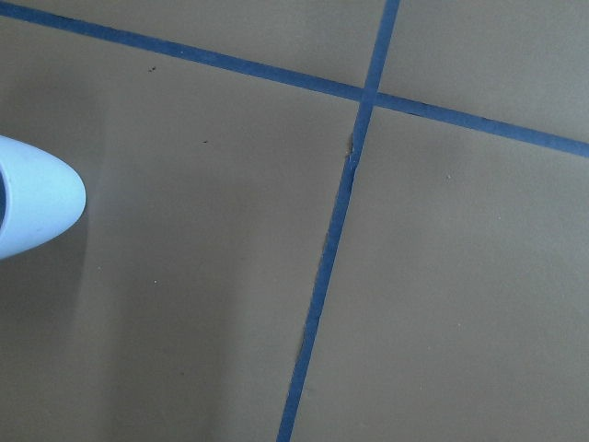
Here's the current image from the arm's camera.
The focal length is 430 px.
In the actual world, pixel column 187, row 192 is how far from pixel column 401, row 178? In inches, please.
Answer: ~6.3 inches
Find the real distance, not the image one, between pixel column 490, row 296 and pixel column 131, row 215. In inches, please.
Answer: ~11.0 inches
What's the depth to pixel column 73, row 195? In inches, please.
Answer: ~11.4 inches
